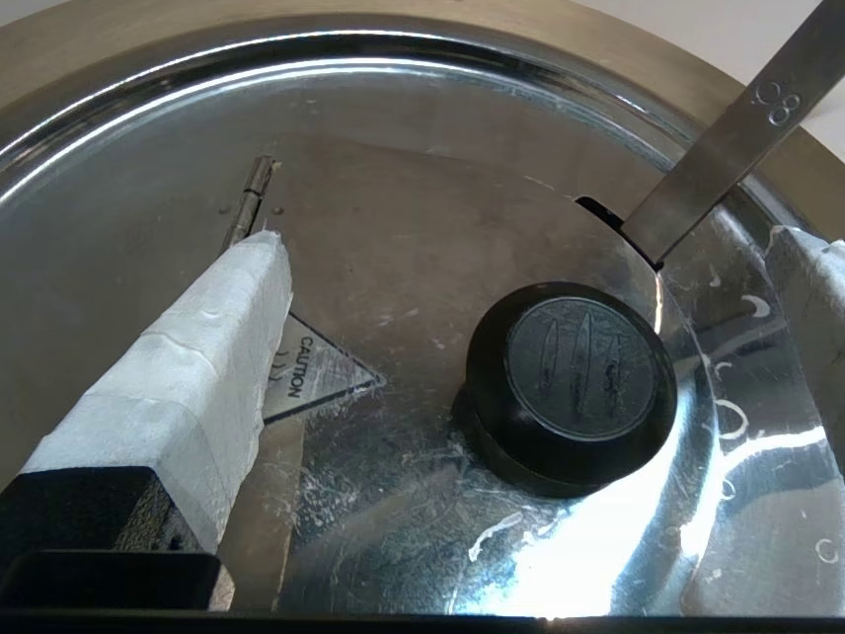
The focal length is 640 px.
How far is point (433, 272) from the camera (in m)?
0.17
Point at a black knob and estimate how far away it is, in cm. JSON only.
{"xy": [564, 410], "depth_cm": 13.0}
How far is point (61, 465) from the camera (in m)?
0.07
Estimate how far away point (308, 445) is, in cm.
14.3
